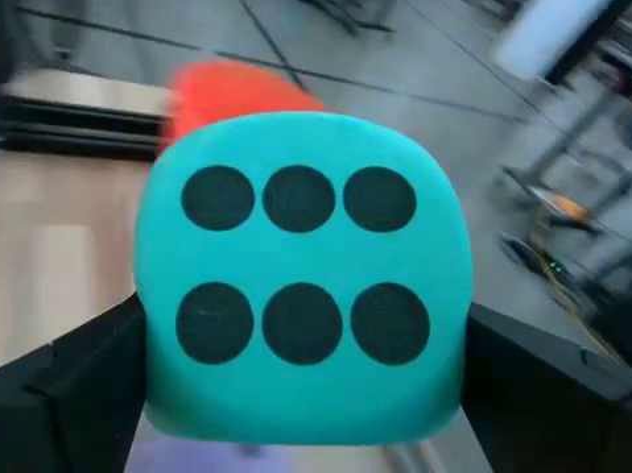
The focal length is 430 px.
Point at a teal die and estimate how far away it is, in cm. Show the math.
Pixel: (302, 254)
Edges: (136, 278), (471, 278)
Apparent size = 471 - 136 = 335 px
Real size ≈ 7.2 cm
Depth = focal length * real size / apparent size = 430 * 7.2 / 335 = 9.2 cm
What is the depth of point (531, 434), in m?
0.073
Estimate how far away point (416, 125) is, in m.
3.277
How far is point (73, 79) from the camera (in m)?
0.563
